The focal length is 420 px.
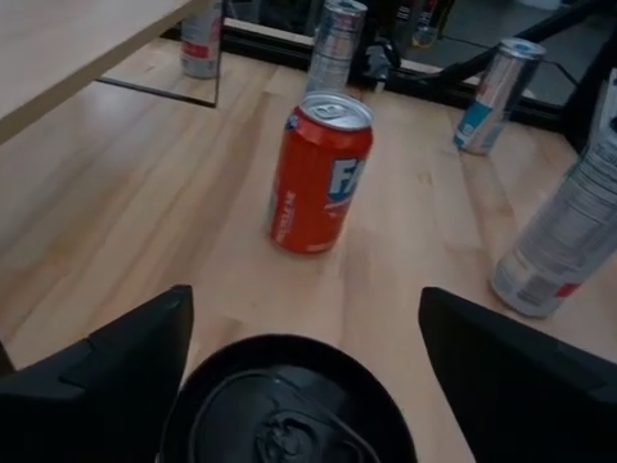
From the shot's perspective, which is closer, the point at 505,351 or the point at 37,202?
the point at 505,351

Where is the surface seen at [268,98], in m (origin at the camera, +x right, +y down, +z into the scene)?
(-0.058, -0.186, 0.581)

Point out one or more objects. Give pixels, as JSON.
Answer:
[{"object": "dark-topped can", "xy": [289, 405]}]

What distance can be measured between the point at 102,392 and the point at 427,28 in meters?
5.11

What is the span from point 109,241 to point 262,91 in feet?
1.17

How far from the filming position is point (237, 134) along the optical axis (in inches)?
19.31

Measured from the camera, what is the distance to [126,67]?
569mm

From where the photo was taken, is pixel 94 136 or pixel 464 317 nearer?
pixel 464 317

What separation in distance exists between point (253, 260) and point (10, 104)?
8.07 inches

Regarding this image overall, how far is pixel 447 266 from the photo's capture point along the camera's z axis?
1.288ft

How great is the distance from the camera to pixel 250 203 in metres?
0.40

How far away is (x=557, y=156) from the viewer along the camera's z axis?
635mm

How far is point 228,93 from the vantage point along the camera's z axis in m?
0.57

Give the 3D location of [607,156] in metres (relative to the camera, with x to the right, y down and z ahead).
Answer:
(0.192, -0.049, 0.285)

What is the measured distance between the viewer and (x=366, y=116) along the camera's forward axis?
304mm

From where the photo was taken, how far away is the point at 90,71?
0.23m

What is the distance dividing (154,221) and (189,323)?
271mm

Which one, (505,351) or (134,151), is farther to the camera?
(134,151)
